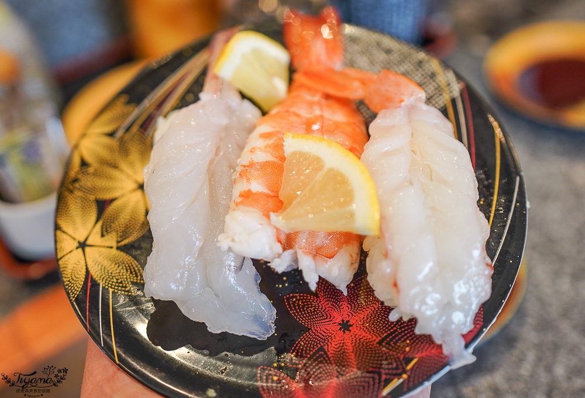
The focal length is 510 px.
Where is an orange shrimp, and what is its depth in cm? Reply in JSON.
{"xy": [268, 159], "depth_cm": 16.8}
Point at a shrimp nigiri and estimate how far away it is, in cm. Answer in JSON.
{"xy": [202, 212], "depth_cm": 16.6}
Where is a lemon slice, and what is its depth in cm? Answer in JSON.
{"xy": [326, 189], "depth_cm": 15.2}
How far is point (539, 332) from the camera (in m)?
0.223
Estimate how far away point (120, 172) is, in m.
0.190
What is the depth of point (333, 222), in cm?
14.8
